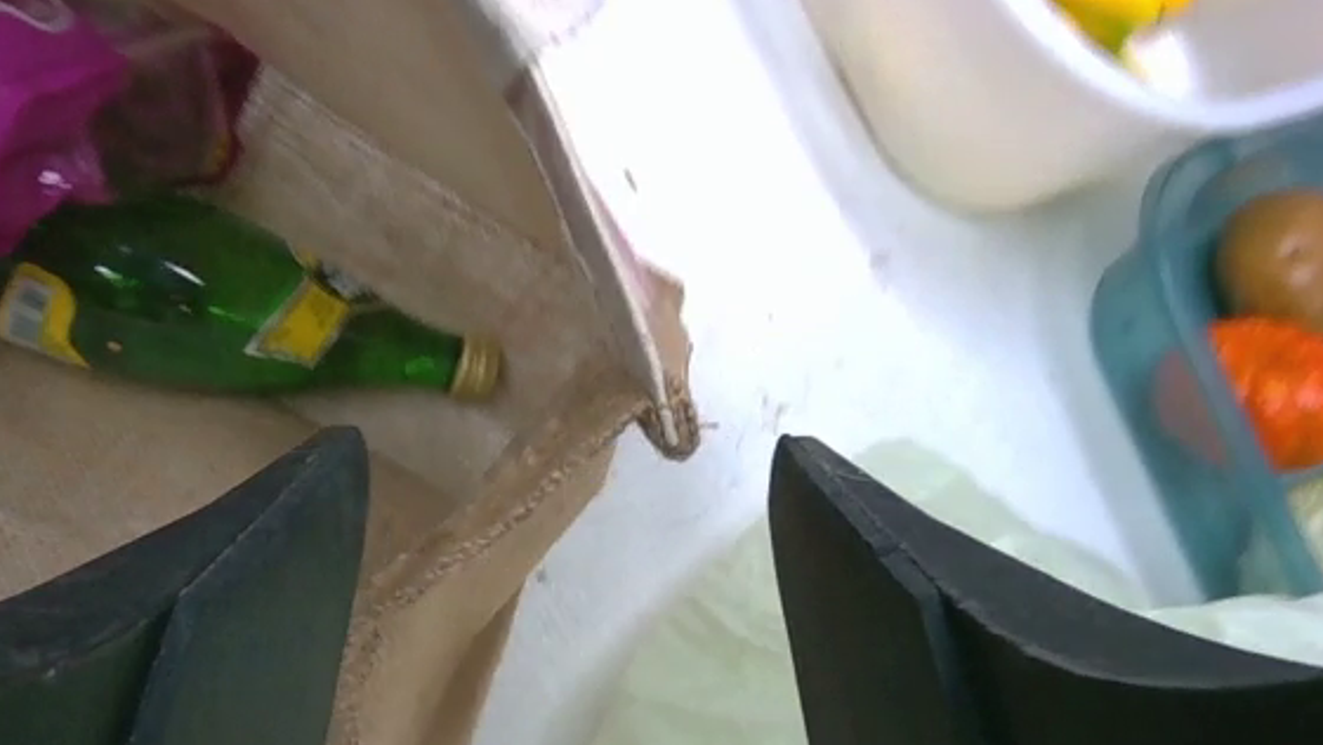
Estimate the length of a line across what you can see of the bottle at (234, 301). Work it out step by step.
Physical size ≈ 6.1 cm
Edge pixels: (216, 391), (250, 224)
Size in pixels = √((250 − 216)² + (391 − 224)²) = 170 px
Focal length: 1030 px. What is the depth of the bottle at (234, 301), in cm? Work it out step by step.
Distance = focal length × physical size ÷ size in pixels = 1030 × 6.1 ÷ 170 = 37.0 cm
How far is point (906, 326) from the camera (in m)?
0.49
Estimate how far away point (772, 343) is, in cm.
46.9
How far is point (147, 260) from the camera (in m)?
0.35
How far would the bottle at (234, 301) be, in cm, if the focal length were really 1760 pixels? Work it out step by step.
Distance = focal length × physical size ÷ size in pixels = 1760 × 6.1 ÷ 170 = 63.2 cm
